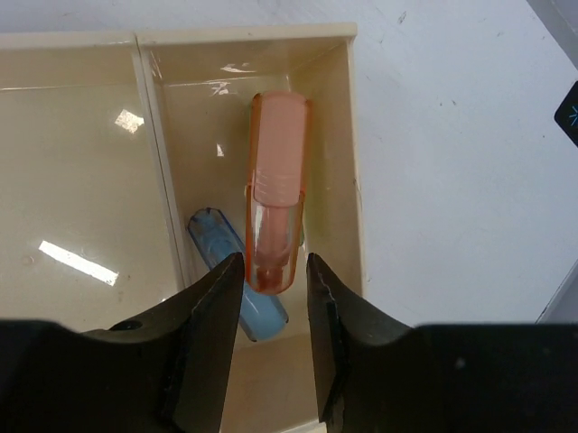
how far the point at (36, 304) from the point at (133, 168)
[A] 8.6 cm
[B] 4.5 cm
[A]
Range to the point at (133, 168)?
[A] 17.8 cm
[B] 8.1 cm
[A]
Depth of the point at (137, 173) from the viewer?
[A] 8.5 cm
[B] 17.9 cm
[B]
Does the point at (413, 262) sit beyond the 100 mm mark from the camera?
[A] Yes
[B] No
[A]
